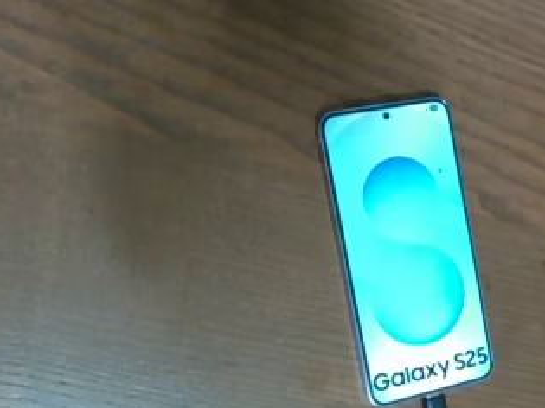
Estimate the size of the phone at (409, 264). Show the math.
Real size ≈ 14.5 cm
Opposite edges: (380, 102), (432, 392)
Apparent size = √((432 − 380)² + (392 − 102)²) = 295 px
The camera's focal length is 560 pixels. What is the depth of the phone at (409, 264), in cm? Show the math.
Distance from the camera = focal length × real size ÷ apparent size = 560 × 14.5 ÷ 295 = 27.5 cm
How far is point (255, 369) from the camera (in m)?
0.27
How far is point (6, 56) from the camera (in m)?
0.24
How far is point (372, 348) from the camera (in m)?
0.28
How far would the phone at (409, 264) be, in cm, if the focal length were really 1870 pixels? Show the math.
Distance from the camera = focal length × real size ÷ apparent size = 1870 × 14.5 ÷ 295 = 91.9 cm
